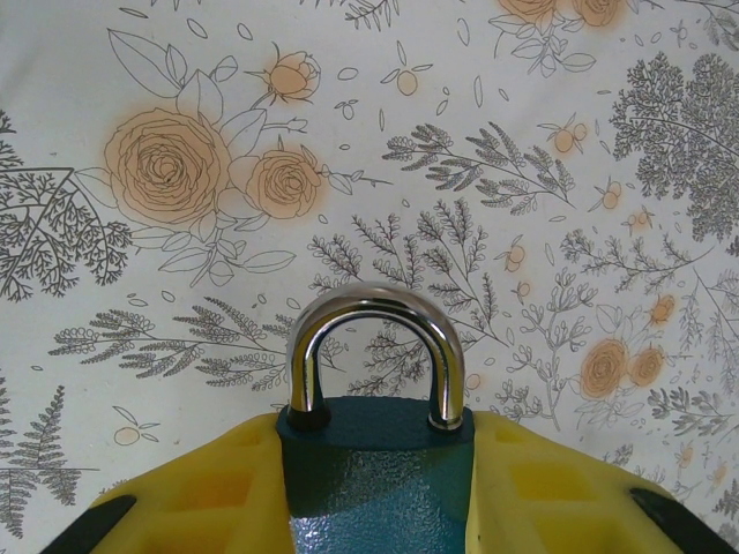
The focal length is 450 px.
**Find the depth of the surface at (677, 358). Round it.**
30 cm.

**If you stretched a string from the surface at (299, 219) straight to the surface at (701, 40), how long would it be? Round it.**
24 cm.

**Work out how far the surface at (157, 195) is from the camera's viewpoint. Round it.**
16 cm.

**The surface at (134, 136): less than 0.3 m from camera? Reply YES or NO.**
YES.

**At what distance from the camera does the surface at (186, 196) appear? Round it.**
16 cm.

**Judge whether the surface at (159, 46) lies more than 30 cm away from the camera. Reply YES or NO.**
NO.

